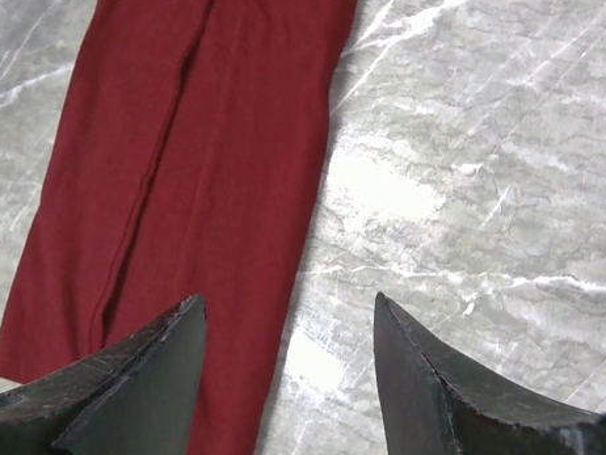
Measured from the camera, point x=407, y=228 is 0.319 meters away.
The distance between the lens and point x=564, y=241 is 0.283 meters.
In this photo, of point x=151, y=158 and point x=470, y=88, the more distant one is point x=151, y=158.
